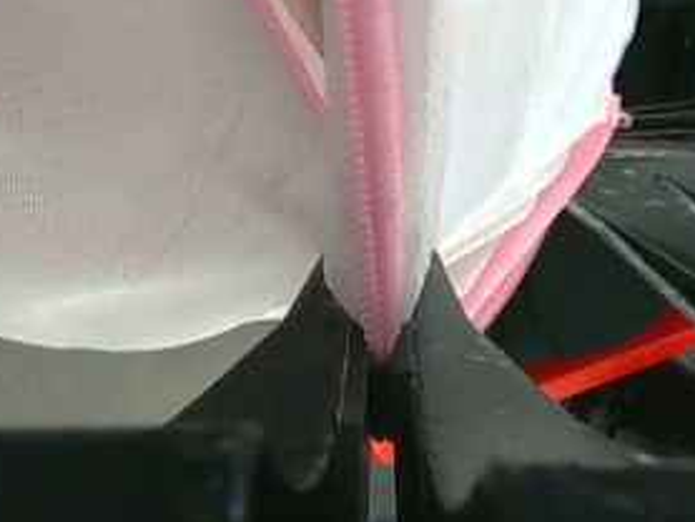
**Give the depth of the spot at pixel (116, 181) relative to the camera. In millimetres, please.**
164 millimetres

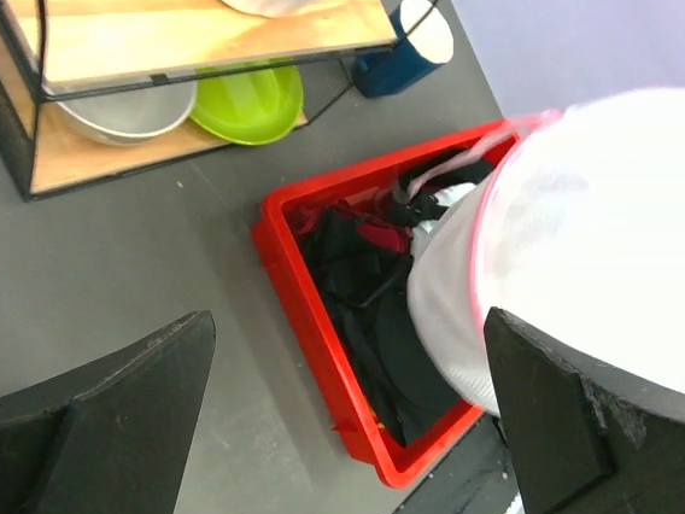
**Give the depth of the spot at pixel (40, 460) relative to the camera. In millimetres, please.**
67 millimetres

